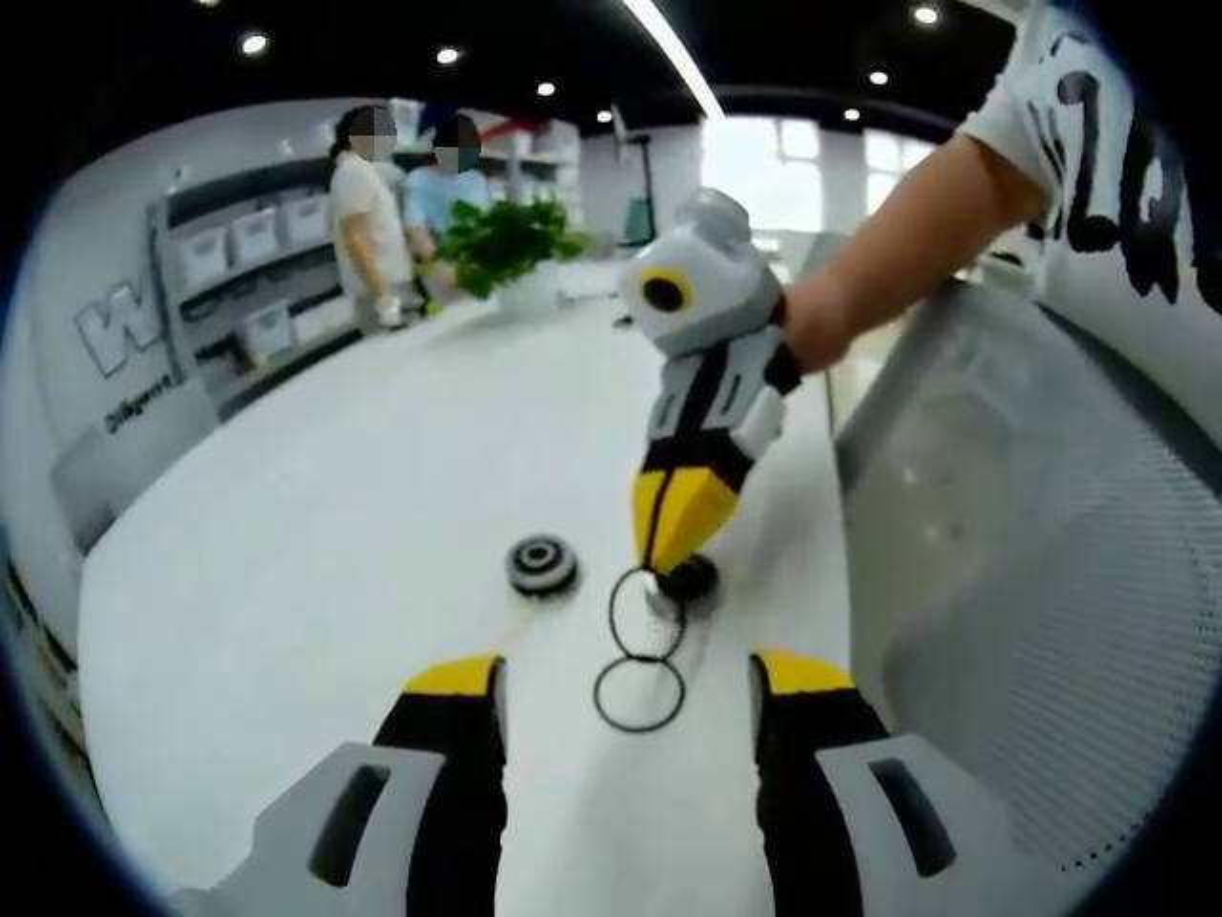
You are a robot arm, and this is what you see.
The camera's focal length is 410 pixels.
Input: What width must the gripper clear to close on the small metal wheel at (541, 564)?
Output: Approximately 4.2 centimetres.
